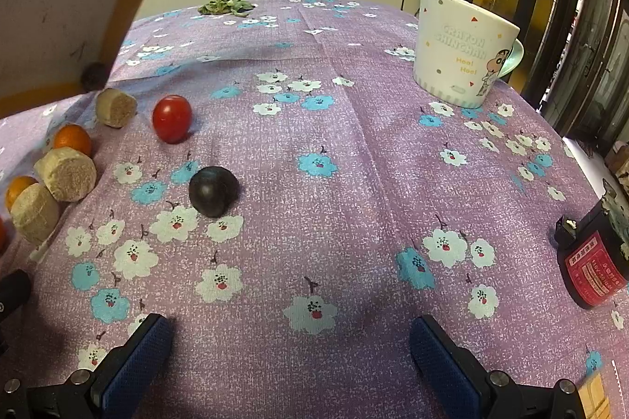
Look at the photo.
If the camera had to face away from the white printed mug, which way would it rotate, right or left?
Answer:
left
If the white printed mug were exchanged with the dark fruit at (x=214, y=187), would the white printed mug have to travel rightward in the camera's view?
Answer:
no
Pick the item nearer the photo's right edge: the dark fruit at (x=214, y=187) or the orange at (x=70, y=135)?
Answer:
the dark fruit
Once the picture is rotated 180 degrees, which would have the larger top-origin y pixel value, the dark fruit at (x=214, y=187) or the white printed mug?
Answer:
the white printed mug
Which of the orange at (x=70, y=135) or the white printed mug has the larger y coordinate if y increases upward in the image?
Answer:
the white printed mug
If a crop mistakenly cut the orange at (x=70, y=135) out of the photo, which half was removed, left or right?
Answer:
left
